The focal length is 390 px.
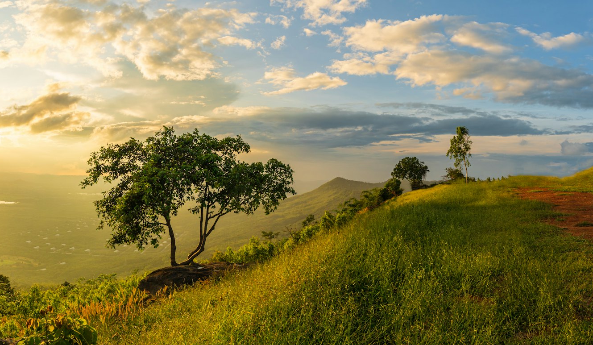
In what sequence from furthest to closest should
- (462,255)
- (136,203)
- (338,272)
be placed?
(136,203), (462,255), (338,272)

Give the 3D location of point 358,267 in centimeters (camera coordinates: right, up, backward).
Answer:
(131, -208, -879)

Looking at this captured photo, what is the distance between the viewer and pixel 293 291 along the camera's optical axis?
23.9ft

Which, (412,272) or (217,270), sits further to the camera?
(217,270)

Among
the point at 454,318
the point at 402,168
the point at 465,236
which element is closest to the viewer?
the point at 454,318

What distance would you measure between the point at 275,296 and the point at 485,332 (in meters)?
3.38

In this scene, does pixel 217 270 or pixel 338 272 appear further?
pixel 217 270

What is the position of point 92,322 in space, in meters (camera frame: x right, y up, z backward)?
(-4.72, -3.44, -8.86)

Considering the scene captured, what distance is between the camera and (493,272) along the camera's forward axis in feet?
30.0

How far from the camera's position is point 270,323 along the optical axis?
5.99 meters

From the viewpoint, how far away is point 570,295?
7.74 meters

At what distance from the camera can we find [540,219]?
58.7 feet

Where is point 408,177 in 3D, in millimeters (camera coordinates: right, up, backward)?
(19772, -904, -71728)

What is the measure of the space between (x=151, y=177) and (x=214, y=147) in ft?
14.2

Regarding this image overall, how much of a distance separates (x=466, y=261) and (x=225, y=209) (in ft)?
54.7

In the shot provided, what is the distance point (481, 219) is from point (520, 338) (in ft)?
37.7

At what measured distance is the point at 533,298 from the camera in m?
7.61

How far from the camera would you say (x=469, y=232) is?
45.6ft

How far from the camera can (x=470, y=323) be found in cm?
666

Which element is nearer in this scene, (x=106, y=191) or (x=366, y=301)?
(x=366, y=301)

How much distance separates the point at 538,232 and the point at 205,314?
12686mm

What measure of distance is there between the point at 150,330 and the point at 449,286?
617 centimetres

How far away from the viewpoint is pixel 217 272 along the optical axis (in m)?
14.9
